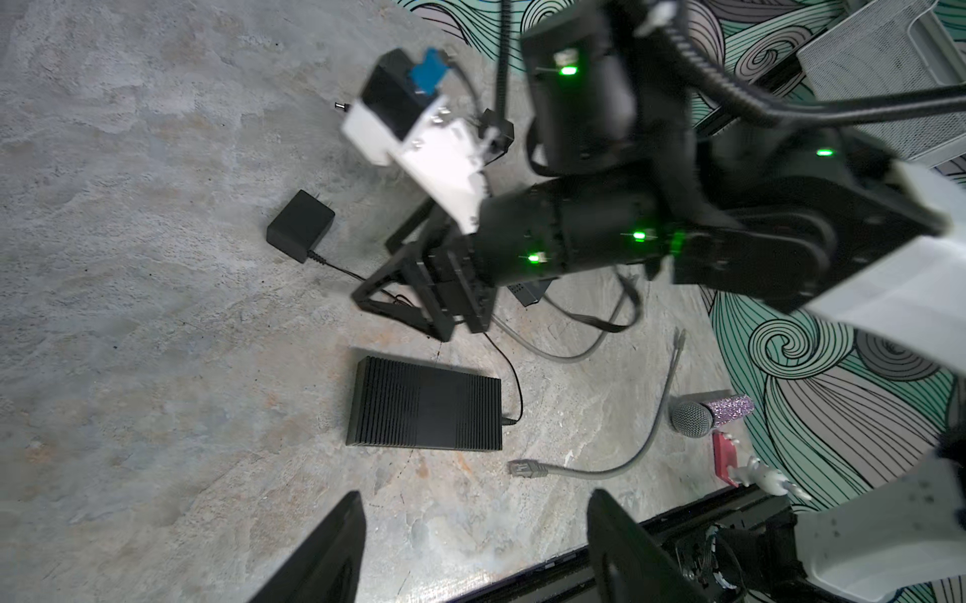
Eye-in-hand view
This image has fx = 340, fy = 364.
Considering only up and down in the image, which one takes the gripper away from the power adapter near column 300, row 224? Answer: down
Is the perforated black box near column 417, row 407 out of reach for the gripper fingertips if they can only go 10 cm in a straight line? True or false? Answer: true
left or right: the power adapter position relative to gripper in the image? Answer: left
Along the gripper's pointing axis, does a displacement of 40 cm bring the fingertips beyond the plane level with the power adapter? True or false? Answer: true
